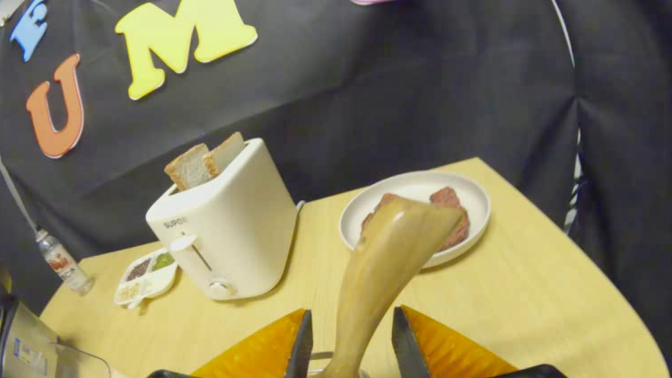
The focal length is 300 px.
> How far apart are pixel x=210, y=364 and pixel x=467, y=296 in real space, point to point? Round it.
10 inches
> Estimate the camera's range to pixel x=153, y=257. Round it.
20 inches
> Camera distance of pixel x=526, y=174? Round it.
26 inches
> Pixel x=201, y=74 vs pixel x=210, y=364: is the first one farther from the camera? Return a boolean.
True
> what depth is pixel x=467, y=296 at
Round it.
10 inches
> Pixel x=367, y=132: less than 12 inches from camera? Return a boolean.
False
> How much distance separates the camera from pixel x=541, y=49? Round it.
20 inches
